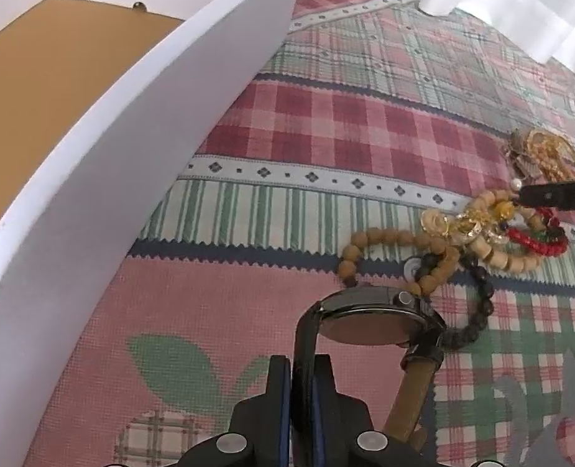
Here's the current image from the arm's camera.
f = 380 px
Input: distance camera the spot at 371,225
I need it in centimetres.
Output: 25.7
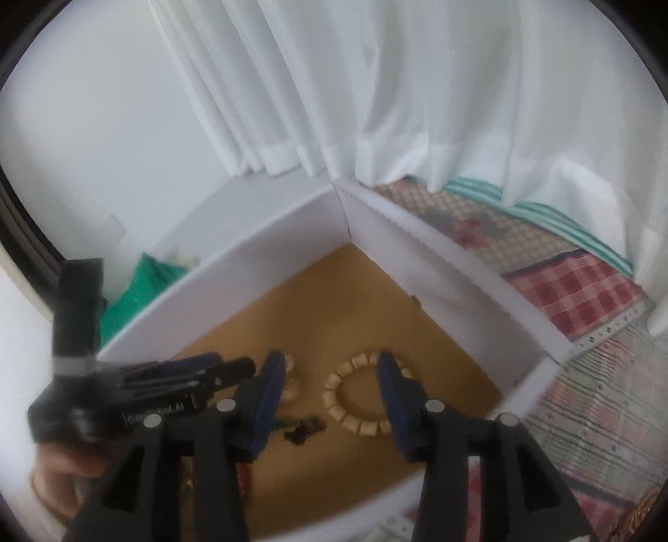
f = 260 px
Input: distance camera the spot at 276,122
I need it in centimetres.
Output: 54.2
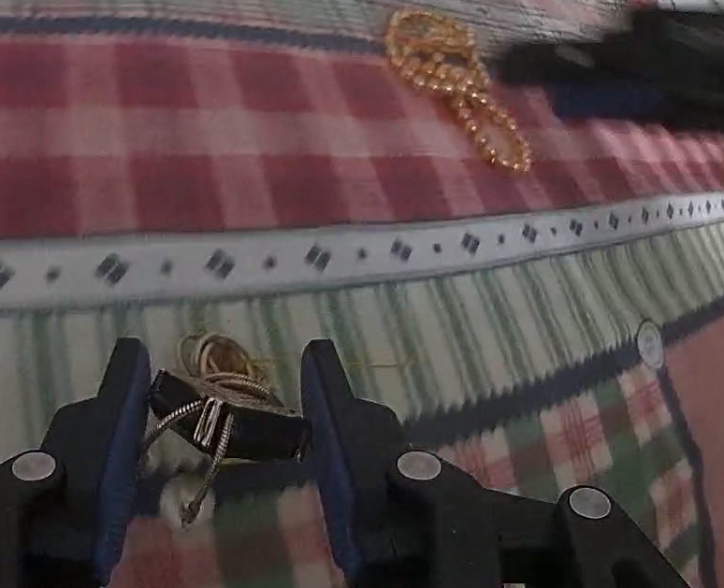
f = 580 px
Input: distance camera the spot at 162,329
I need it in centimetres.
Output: 15.1
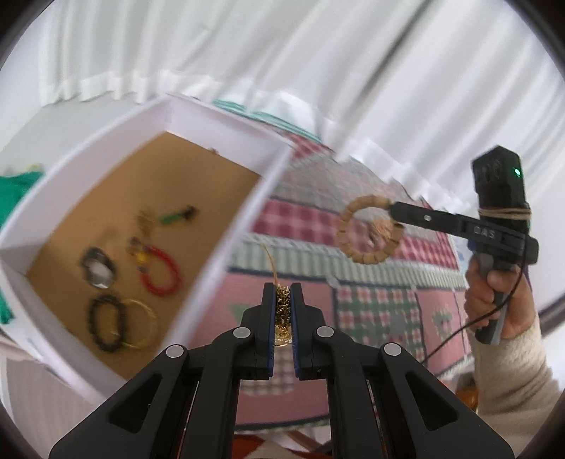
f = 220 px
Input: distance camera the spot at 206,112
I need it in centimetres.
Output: 37.8
